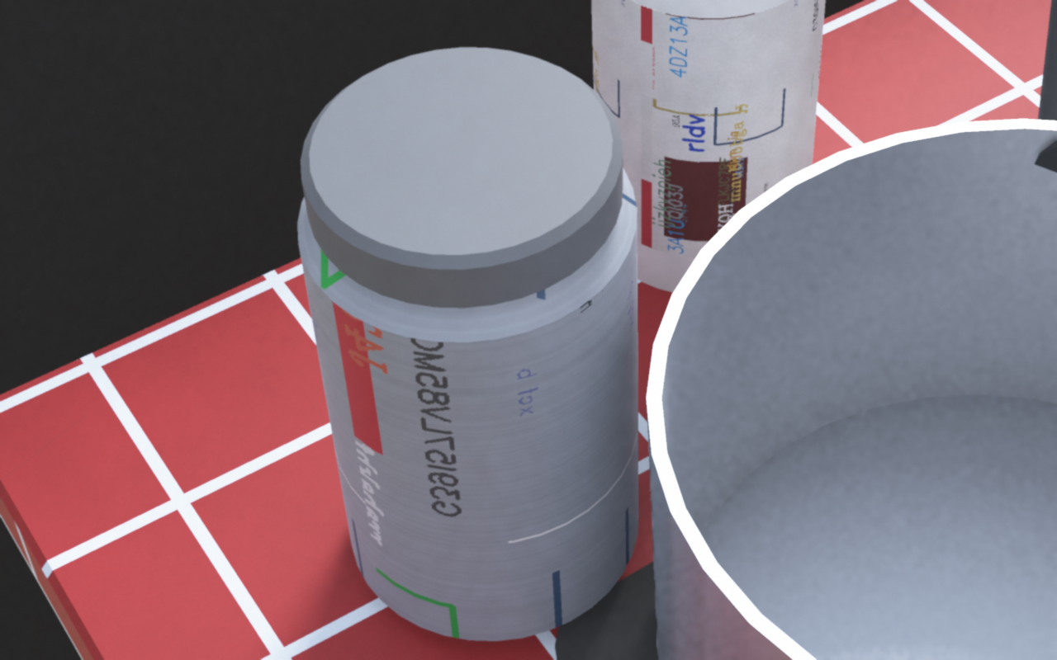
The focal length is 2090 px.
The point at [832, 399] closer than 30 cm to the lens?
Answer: no
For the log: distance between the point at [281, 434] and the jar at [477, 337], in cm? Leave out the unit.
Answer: 14.7
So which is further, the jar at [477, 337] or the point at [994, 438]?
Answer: point at [994, 438]
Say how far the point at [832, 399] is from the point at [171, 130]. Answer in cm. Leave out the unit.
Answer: 30.1
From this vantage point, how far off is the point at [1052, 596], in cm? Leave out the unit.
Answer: 49.9
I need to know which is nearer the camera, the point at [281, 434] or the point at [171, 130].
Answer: point at [281, 434]
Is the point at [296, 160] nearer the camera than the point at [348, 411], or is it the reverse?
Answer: point at [348, 411]
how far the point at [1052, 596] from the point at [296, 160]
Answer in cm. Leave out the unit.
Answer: 37.2
